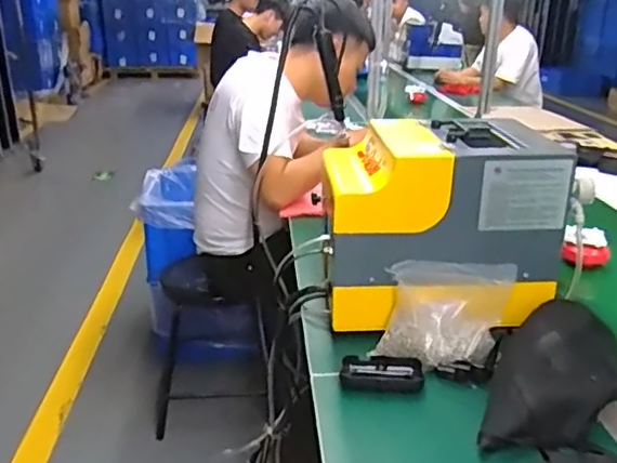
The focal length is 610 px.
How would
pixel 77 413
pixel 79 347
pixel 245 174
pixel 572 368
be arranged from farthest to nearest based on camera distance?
pixel 79 347 → pixel 77 413 → pixel 245 174 → pixel 572 368

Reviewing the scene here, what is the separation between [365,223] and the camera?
842 millimetres

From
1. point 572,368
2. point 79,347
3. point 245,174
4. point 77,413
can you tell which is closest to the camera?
point 572,368

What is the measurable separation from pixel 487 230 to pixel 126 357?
157.1 centimetres

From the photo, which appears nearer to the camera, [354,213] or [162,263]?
[354,213]

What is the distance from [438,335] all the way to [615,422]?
0.234 metres

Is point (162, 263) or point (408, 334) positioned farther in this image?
point (162, 263)

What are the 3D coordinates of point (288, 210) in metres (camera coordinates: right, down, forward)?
(-0.044, -0.047, 1.363)

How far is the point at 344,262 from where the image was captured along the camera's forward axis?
0.870 meters

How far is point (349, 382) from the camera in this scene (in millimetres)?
793

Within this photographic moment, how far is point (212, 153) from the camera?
1.465m

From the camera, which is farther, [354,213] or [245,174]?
[245,174]

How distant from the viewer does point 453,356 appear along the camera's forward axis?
818 millimetres

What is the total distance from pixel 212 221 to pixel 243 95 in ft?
1.120

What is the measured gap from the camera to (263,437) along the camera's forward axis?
1218 millimetres

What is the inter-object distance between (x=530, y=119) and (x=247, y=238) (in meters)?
1.199

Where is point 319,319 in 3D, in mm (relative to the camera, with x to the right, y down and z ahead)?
(18, 137, 954)

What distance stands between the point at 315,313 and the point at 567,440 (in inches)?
16.18

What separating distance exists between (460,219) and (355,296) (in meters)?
0.184

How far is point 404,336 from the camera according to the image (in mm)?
830

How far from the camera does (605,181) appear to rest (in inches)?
60.33

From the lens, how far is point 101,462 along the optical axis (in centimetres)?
160.2

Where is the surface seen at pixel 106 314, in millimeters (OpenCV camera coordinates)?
(-747, 307, 2272)
